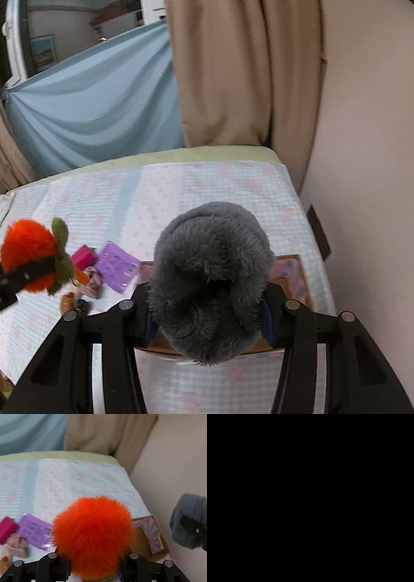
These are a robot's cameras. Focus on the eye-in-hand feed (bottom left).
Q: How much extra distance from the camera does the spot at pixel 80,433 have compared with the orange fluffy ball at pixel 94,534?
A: 60.9 cm.
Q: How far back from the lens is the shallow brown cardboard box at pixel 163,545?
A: 38.8 cm.
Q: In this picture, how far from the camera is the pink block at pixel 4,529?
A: 31.1 cm.
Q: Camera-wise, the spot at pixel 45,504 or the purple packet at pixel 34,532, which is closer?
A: The purple packet at pixel 34,532.
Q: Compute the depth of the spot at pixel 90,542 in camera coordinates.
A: 7.2 cm.
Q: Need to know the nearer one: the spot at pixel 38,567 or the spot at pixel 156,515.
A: The spot at pixel 38,567.
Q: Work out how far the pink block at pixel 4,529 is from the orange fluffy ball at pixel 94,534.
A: 43.6 cm.
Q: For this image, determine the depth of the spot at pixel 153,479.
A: 76.4 cm.
